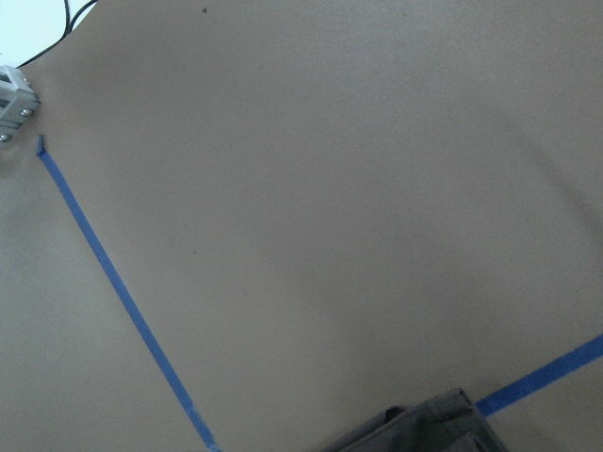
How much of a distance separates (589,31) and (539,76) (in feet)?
0.107

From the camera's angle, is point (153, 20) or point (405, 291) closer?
point (405, 291)

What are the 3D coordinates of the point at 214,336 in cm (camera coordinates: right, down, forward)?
(-6.4, 8.1, 31.6)

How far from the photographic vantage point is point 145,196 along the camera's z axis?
0.336 metres

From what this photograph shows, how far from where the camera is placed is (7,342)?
39.1cm

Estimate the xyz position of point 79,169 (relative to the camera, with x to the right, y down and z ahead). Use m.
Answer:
(-0.184, -0.046, 0.358)

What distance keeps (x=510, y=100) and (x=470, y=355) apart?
0.149m

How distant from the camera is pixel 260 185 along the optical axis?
0.991 ft

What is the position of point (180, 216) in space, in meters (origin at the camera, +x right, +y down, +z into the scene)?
(-0.091, -0.006, 0.325)

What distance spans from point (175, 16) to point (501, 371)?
326 mm

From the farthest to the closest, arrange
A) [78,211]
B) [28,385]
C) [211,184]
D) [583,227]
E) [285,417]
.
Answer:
1. [28,385]
2. [78,211]
3. [211,184]
4. [285,417]
5. [583,227]

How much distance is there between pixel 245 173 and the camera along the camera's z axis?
30.6 cm

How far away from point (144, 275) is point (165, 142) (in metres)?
0.103

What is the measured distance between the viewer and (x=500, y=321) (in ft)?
0.819

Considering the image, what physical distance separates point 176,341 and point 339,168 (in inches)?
7.01

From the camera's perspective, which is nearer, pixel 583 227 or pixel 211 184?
pixel 583 227

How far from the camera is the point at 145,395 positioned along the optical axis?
33.8cm

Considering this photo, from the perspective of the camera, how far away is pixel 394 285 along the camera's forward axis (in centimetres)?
27.1

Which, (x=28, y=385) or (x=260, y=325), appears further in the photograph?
(x=28, y=385)

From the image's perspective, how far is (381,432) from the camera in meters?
0.263

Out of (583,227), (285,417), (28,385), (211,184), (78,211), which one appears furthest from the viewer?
(28,385)

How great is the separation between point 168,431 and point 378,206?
0.765 feet

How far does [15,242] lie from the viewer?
38.5cm
